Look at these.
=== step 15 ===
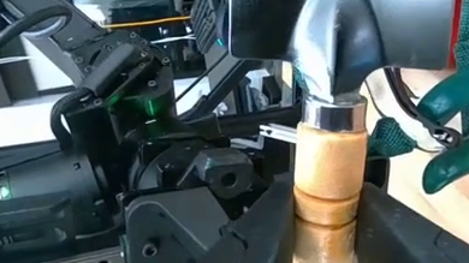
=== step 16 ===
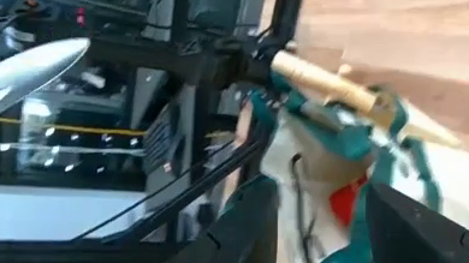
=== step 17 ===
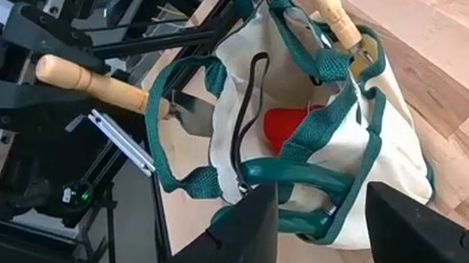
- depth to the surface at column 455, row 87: 12.5 inches
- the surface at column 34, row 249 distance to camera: 114.8 inches
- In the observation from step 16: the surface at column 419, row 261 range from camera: 2.7 inches
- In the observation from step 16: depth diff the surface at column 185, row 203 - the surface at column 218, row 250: 26.0 inches
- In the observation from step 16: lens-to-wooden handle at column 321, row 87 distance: 12.7 inches
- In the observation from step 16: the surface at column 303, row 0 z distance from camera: 26.6 inches
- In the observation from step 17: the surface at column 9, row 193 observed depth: 12.0 inches
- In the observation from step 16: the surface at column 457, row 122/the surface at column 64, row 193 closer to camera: The surface at column 457, row 122
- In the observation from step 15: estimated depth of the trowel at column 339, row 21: 3.2 inches
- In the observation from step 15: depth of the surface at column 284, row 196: 3.6 inches
